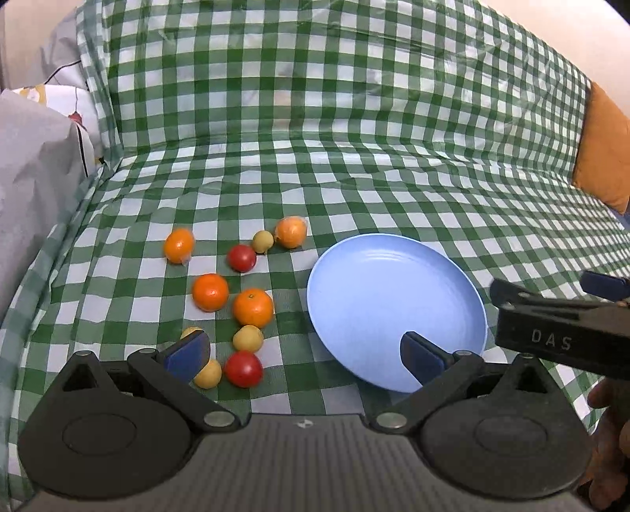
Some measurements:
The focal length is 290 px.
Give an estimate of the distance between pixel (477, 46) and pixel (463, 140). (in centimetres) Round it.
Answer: The distance is about 26 centimetres.
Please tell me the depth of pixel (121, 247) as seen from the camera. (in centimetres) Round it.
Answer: Its depth is about 32 centimetres.
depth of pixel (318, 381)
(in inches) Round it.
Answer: It's 10 inches away.
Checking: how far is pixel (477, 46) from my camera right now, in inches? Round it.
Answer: I'd estimate 18 inches.
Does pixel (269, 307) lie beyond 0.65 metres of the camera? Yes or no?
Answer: No.
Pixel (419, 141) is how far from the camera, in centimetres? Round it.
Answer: Approximately 61 centimetres.
